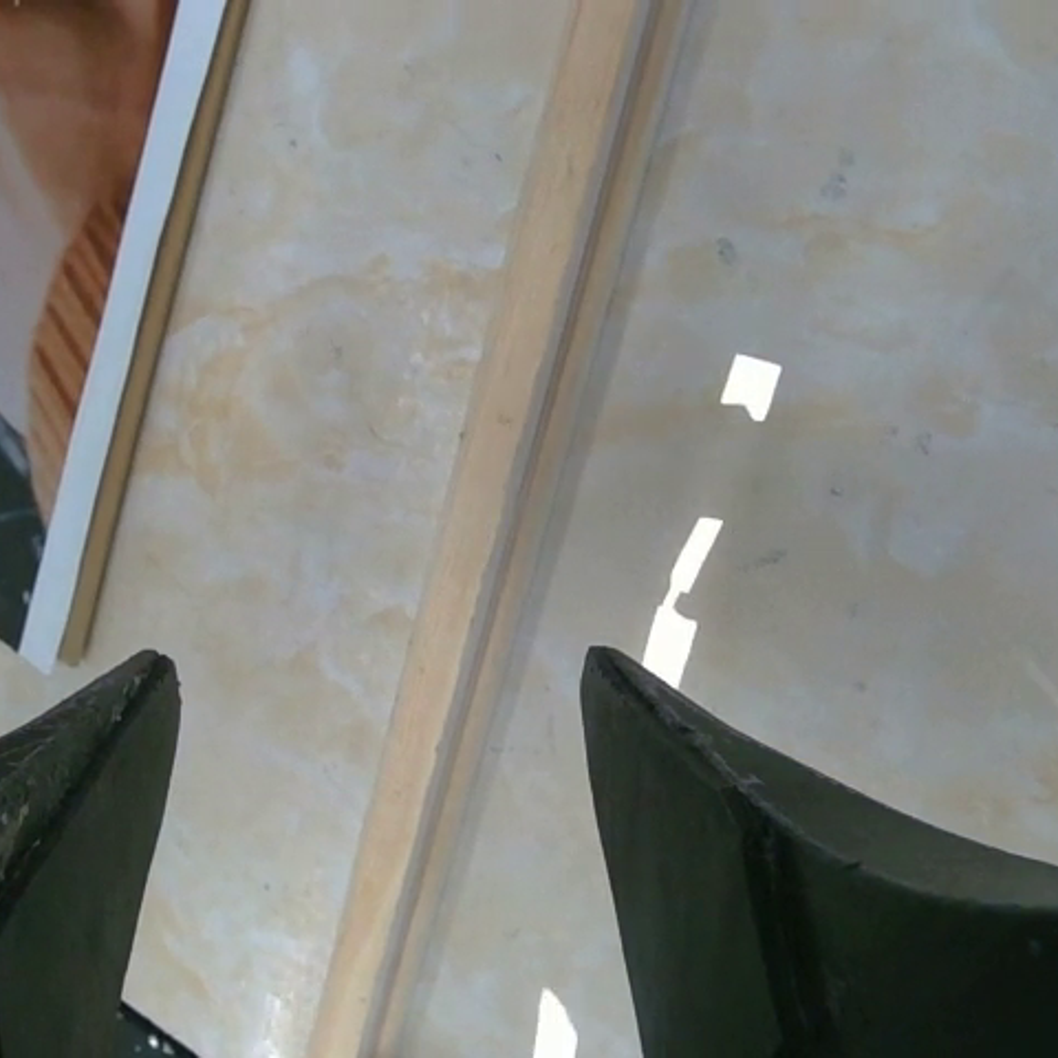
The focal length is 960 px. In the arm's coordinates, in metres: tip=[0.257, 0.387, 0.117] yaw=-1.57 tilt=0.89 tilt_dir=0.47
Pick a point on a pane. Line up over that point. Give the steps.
Pane: at (990, 219)
Going straight down, the gripper lands at: (576, 583)
Offset right in the image ~ 0.083 m
Offset up in the image ~ 0.078 m
Image right, in the arm's axes = (cos(yaw), sin(yaw)) = (cos(-1.57), sin(-1.57)) = (0.001, -1.000)
Image up, in the arm's axes = (-sin(yaw), cos(yaw)) = (1.000, 0.001)
Move = offset right * image right + offset up * image up = 0.083 * (0.001, -1.000) + 0.078 * (1.000, 0.001) = (0.078, -0.083) m
New position = tip + move = (0.257, 0.387) + (0.078, -0.083) = (0.335, 0.304) m
Length of the move = sqrt(0.078**2 + (-0.083)**2) = 0.114 m
Already lined up (within 0.02 m)? 0.114 >= 0.02, so no
